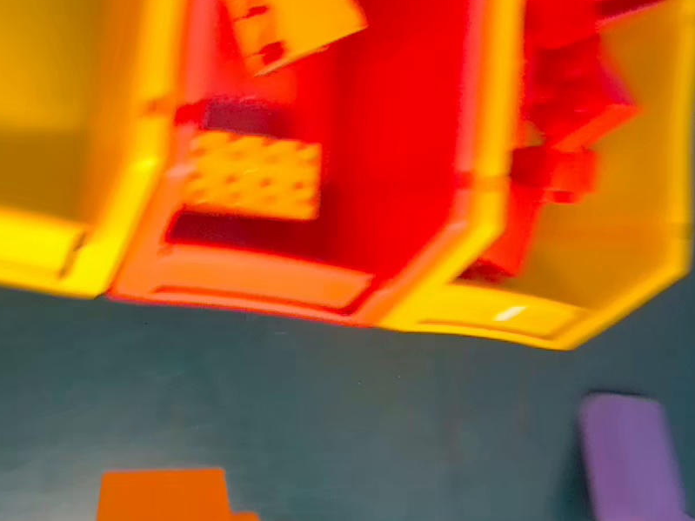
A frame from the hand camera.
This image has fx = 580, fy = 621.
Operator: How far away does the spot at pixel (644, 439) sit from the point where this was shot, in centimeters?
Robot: It's roughly 41.7 cm from the lens.
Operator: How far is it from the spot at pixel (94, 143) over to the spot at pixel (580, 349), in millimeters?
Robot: roughly 311 mm
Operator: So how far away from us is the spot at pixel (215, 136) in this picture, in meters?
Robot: Depth: 0.231 m.
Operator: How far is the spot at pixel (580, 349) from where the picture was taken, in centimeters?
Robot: Estimated at 40.3 cm.
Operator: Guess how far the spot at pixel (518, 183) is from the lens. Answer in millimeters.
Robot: About 307 mm.
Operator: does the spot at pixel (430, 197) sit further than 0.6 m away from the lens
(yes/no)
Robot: No
